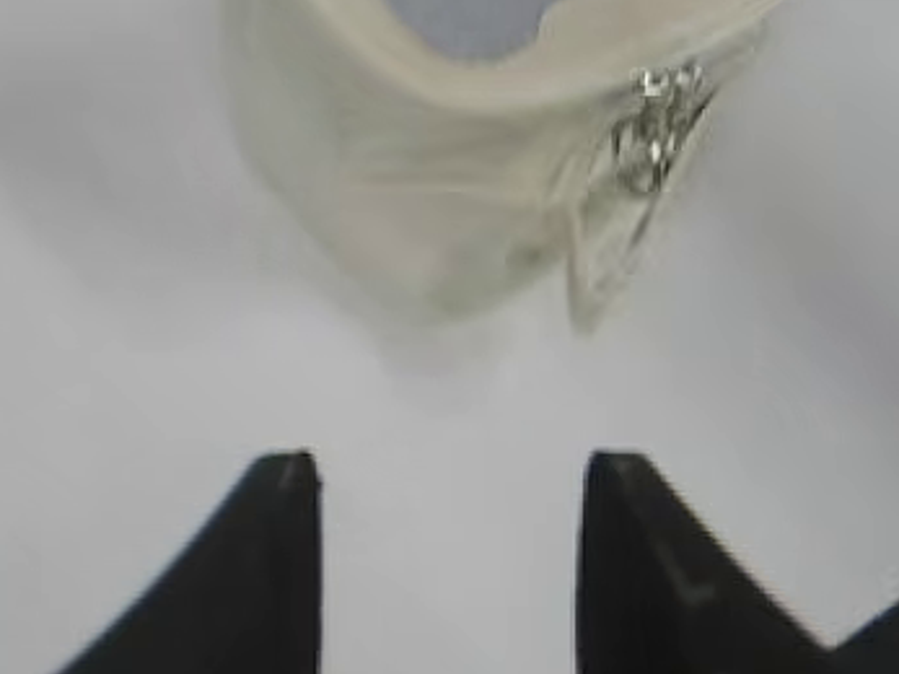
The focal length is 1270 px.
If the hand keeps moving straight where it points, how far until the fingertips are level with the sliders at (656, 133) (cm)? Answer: Approx. 34.3 cm
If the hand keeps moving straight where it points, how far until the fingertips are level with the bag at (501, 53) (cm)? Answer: Approx. 31.0 cm
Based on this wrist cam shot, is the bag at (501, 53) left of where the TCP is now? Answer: No
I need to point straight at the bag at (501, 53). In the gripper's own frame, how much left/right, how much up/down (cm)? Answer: 2.1 cm right; 3.3 cm down
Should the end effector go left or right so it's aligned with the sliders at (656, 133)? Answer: Right
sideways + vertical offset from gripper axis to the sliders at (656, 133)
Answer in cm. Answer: 8.1 cm right; 7.2 cm down
